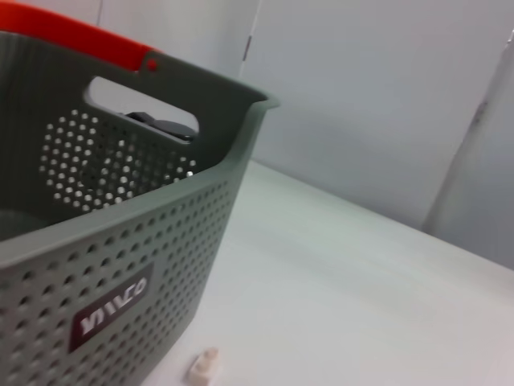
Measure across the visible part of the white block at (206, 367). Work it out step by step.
True size ≈ 1.6 cm
Edges: (194, 361), (214, 371)
Size in the image = sqrt((214 - 194)^2 + (371 - 361)^2) = 22 px
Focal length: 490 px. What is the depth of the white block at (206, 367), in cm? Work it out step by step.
Distance = focal length * true size / size in the image = 490 * 1.6 / 22 = 35.6 cm
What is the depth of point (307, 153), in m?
0.855
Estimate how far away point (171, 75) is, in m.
0.394
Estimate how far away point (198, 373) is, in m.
0.341
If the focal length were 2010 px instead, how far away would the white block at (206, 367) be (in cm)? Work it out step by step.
Distance = focal length * true size / size in the image = 2010 * 1.6 / 22 = 146.2 cm
